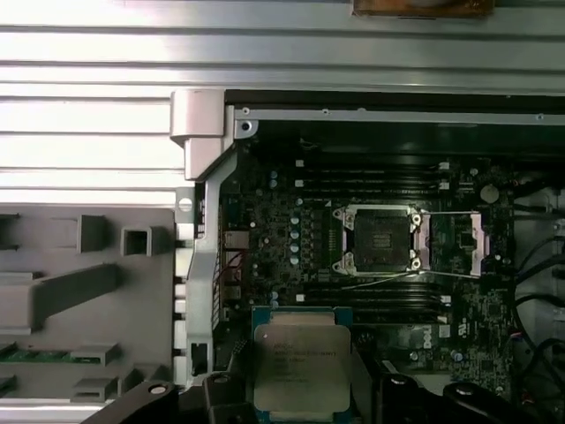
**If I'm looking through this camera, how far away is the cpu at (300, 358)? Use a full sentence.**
The camera sees the cpu at (300, 358) at a depth of 15.2cm.

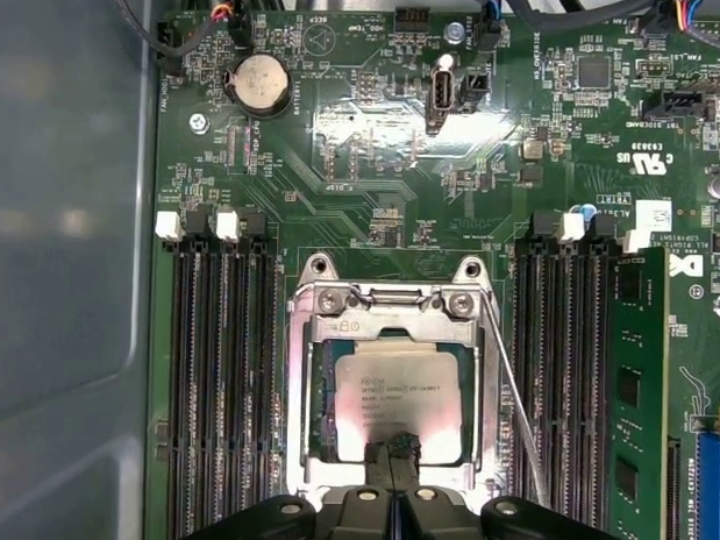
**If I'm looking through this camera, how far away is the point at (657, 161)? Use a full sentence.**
The camera sees the point at (657, 161) at a depth of 16.9cm.

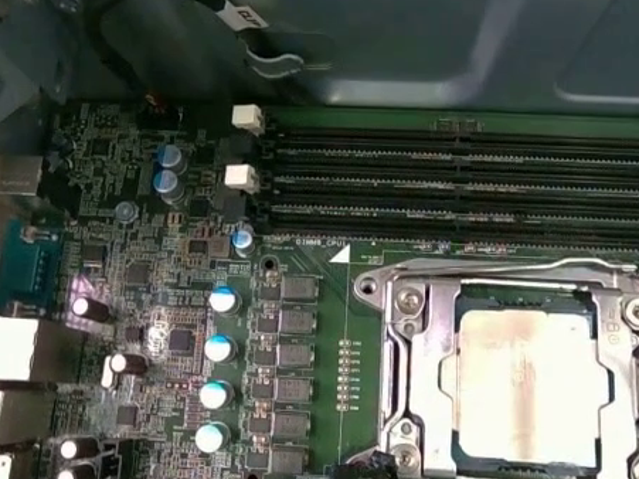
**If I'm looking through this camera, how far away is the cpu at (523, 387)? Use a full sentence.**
The camera sees the cpu at (523, 387) at a depth of 16.2cm.

